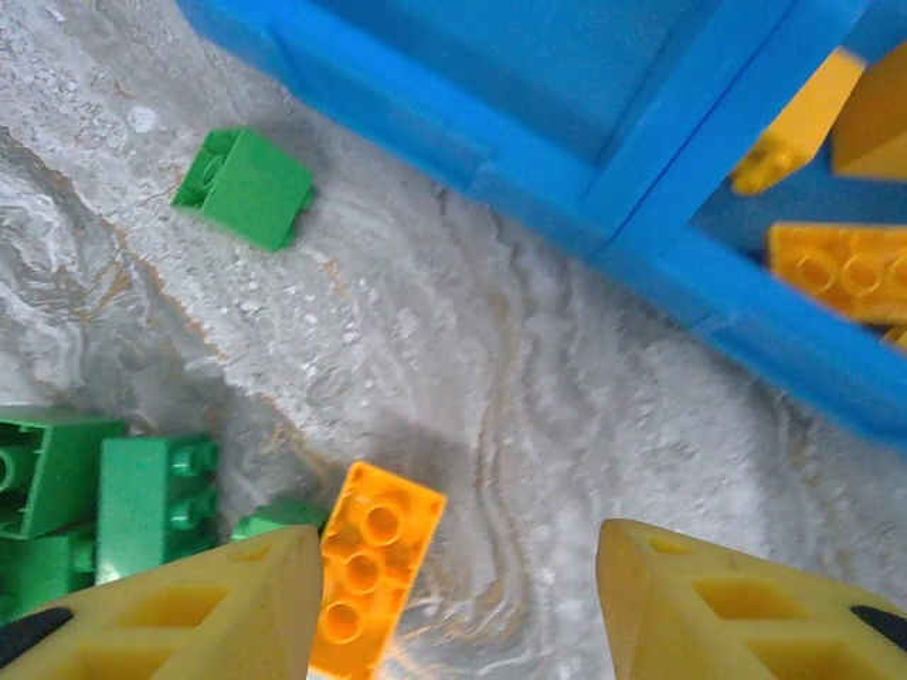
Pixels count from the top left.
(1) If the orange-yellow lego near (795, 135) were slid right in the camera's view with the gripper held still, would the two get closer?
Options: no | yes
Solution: no
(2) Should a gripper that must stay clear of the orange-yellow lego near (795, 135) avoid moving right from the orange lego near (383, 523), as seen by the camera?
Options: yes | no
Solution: yes
